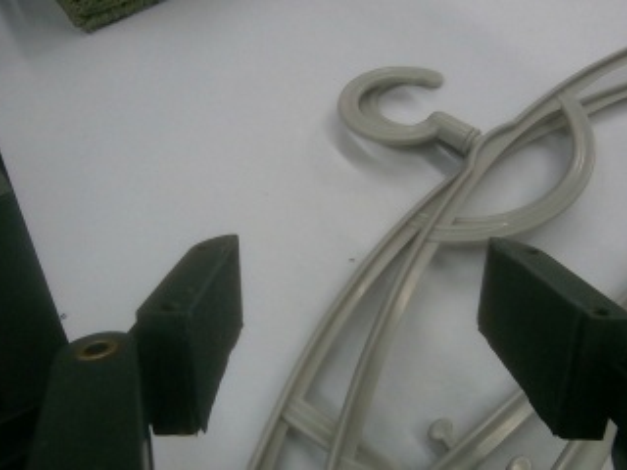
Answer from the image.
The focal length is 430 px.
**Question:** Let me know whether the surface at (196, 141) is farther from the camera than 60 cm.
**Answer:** no

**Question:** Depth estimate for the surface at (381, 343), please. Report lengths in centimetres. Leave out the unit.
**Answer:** 17.8

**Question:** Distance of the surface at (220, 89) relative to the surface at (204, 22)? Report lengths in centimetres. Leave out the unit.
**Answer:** 7.6

